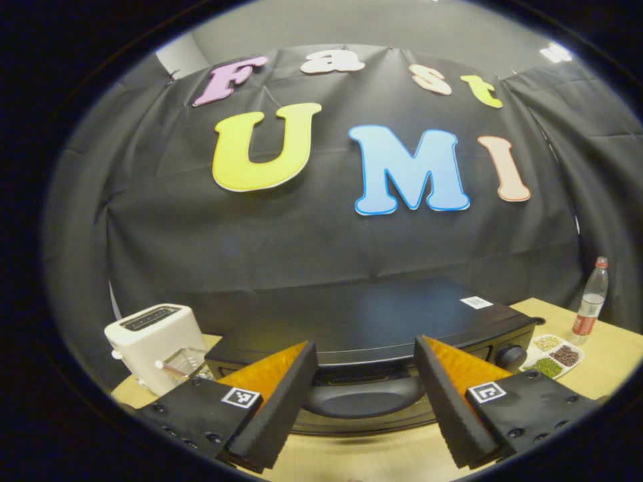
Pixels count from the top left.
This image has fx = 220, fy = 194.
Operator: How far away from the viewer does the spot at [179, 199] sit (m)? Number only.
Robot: 0.56
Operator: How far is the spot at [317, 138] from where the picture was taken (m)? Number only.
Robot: 0.57
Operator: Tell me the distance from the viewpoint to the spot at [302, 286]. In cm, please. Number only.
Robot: 54
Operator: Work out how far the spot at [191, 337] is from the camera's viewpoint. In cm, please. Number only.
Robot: 36
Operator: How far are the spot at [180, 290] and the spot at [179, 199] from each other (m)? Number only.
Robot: 0.31
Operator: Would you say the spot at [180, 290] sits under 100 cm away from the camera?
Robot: Yes
